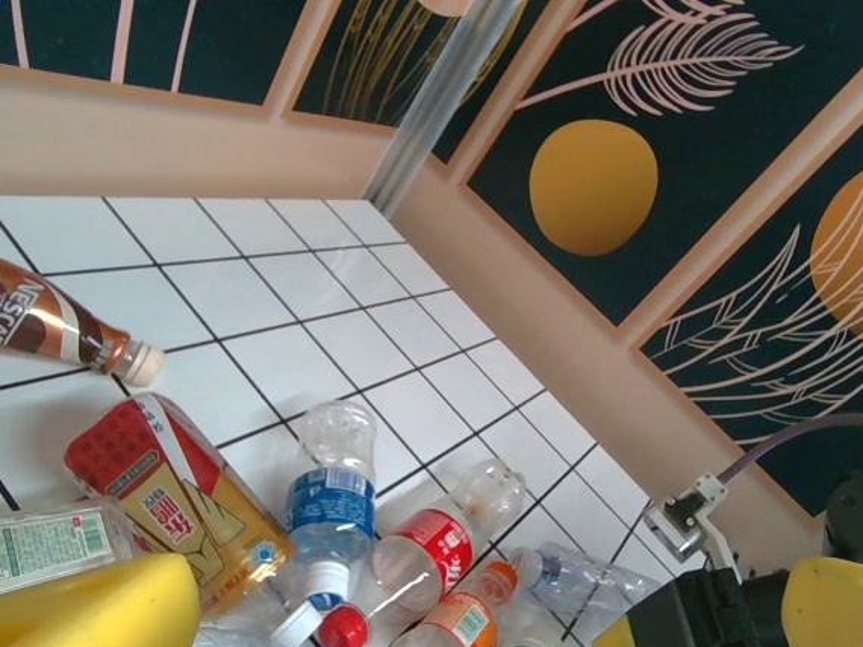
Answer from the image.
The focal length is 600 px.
Input: Reading the photo right to left like a line of Arabic text, do you come to the brown bottle at <41, 321> after or before the photo's centre? Format: JSON
Output: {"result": "after"}
Input: Which sits closer to the frame's left border: the blue-labelled bottle at <330, 499> or the brown bottle at <41, 321>? Format: JSON
Output: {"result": "the brown bottle"}
Input: Suppose the picture is drawn on a screen starting at its top row. Which shows up first, the brown bottle at <41, 321> or the blue-labelled bottle at <330, 499>? Format: JSON
Output: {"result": "the brown bottle"}
